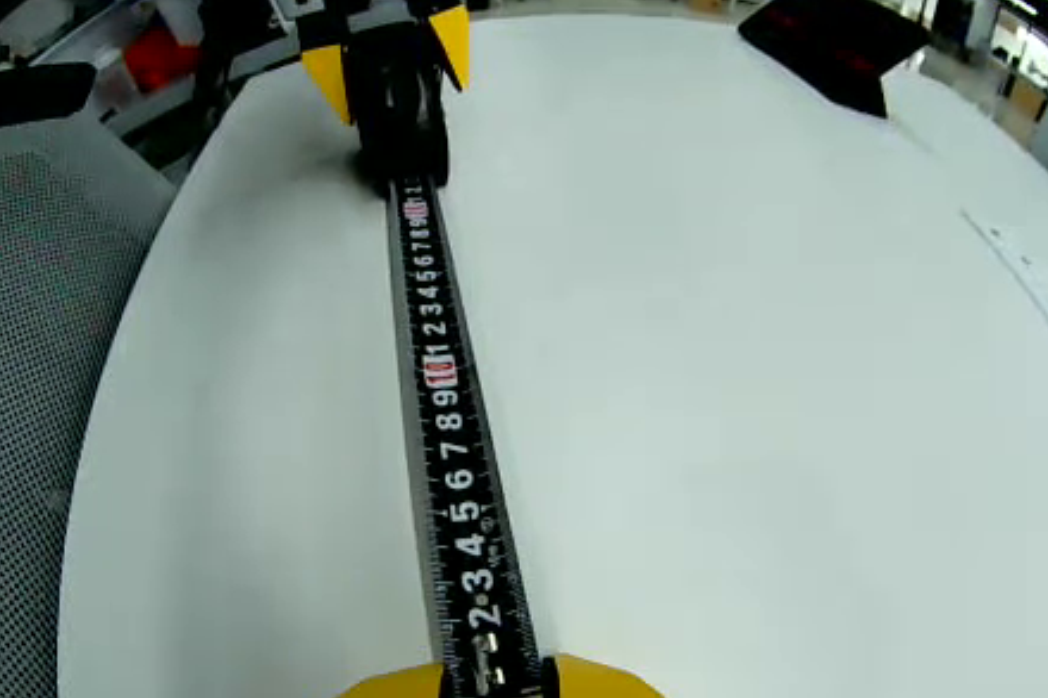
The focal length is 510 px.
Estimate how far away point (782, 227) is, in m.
0.21
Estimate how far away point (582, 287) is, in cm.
19.8
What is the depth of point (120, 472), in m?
0.17
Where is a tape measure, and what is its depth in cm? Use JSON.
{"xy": [489, 653], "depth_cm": 11.8}
